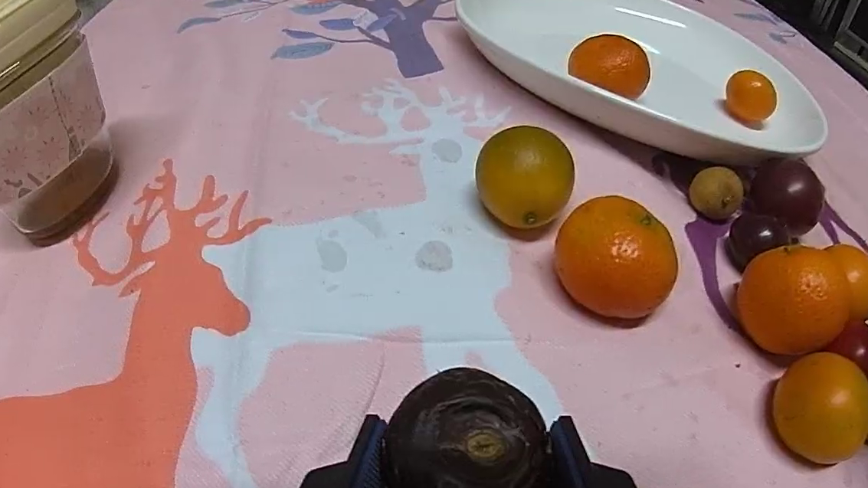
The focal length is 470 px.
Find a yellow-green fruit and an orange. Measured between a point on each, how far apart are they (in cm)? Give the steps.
Yellow-green fruit: pixel (526, 168), depth ≈ 15.9 cm
Orange: pixel (616, 257), depth ≈ 13.9 cm
Difference across the image ≈ 4.2 cm
Depth difference = 15.9 − 13.9 = 2.0 cm
Distance = √(difference across the image² + depth difference²) = √(4.2² + 2.0²) = 4.7 cm
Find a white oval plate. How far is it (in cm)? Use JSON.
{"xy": [526, 22], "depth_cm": 29.3}
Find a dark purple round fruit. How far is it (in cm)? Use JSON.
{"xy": [786, 191], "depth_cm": 17.6}
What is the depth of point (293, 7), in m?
0.310
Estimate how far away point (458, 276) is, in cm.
16.2
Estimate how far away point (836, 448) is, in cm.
11.2
